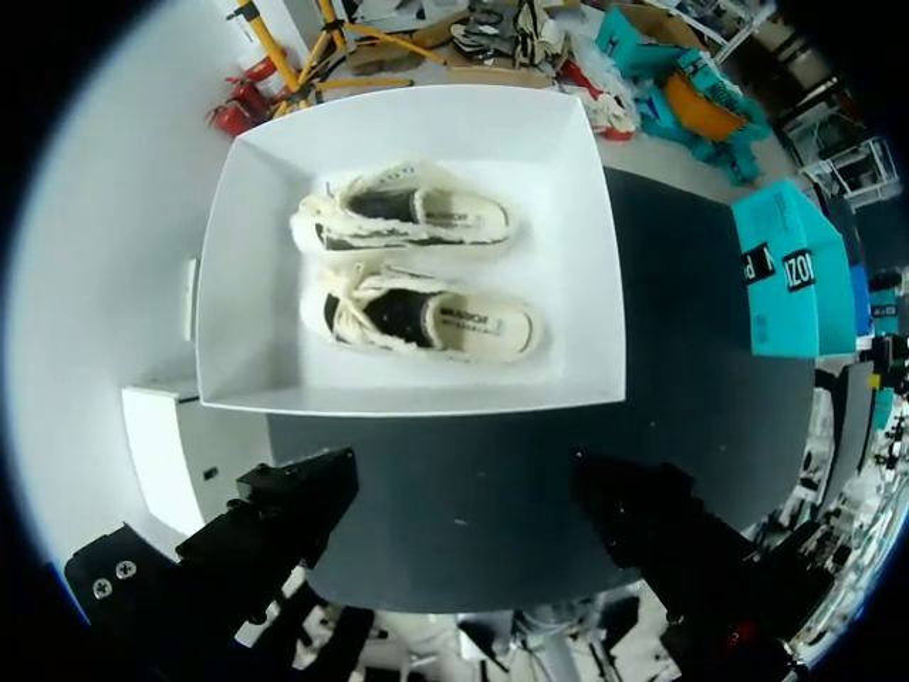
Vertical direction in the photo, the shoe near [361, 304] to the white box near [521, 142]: up.
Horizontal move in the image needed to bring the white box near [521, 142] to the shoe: left.
